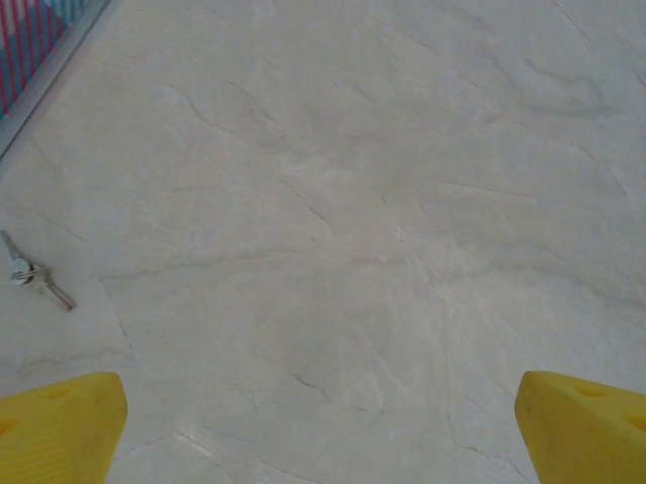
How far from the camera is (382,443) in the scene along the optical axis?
238 mm

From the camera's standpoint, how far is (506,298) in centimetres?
24.6

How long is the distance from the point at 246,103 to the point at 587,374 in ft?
0.900

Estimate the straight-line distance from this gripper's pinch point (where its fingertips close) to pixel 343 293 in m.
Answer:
0.155

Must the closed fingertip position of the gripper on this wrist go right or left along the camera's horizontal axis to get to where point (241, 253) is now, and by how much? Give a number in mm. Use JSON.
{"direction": "left", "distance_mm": 48}

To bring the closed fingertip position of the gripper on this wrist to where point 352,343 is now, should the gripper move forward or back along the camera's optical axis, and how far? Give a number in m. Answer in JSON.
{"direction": "forward", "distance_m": 0.151}

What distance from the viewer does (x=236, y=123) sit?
0.847ft

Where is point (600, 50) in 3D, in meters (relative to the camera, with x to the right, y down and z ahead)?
(0.188, -0.128, 0.261)

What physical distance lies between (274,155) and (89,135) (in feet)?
0.404

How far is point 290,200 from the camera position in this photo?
0.253 metres

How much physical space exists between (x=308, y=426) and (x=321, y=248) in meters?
0.108

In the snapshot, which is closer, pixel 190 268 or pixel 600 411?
pixel 600 411

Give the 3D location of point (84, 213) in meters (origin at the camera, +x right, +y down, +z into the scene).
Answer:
(-0.150, -0.019, 0.254)

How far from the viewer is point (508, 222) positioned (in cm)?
25.0

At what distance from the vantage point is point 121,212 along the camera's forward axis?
0.253 meters

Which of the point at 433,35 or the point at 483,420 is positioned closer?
the point at 483,420

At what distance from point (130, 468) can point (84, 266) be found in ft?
0.418

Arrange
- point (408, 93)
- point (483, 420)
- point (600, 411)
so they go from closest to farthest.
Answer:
1. point (600, 411)
2. point (483, 420)
3. point (408, 93)

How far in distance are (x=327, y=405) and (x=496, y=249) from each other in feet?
0.469

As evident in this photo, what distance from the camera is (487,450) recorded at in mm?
237

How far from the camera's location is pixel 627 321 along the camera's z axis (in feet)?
0.799

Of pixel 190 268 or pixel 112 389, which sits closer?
pixel 112 389

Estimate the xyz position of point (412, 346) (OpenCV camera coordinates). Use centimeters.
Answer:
(5.8, 6.3, 24.3)

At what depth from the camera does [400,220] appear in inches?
9.88

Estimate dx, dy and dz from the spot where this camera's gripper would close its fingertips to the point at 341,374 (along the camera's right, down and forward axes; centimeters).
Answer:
(1.4, 4.5, 14.9)

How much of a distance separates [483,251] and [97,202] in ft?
0.817

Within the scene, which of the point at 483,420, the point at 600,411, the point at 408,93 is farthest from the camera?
the point at 408,93
